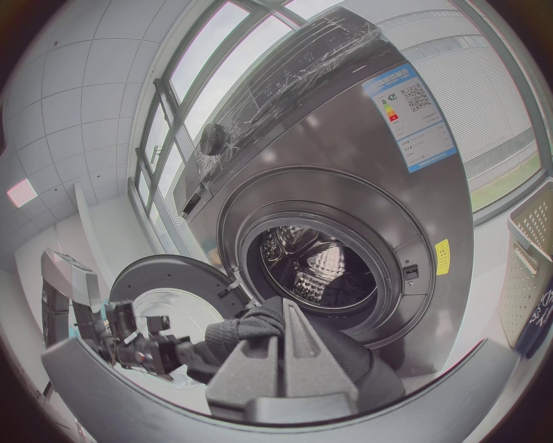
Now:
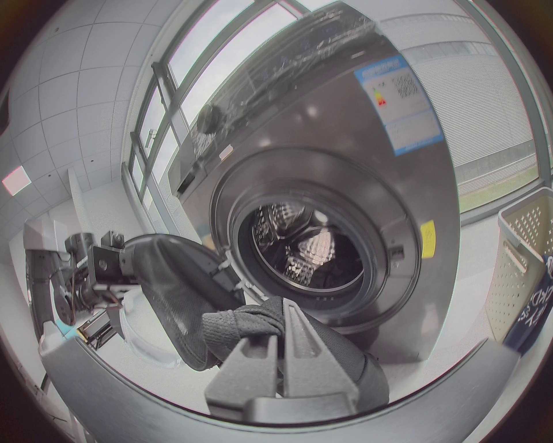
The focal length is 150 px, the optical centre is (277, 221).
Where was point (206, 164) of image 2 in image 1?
[211, 185]
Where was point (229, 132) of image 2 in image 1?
[234, 152]
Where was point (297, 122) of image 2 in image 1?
[305, 141]
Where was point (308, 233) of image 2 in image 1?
[317, 247]
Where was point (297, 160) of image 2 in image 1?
[306, 181]
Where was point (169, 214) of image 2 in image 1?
[176, 229]
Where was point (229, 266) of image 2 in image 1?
[238, 286]
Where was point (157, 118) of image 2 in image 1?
[161, 134]
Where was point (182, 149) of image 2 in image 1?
[187, 167]
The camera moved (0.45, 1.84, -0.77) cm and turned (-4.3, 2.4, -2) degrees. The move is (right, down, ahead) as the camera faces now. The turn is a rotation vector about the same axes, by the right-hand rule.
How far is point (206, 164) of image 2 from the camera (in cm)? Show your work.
In image 1: (211, 185)
Lens distortion: too large to triangulate
Depth ≈ 27.8 cm
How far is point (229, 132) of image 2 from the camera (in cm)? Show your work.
In image 1: (234, 152)
Lens distortion: too large to triangulate
Depth ≈ 21.8 cm
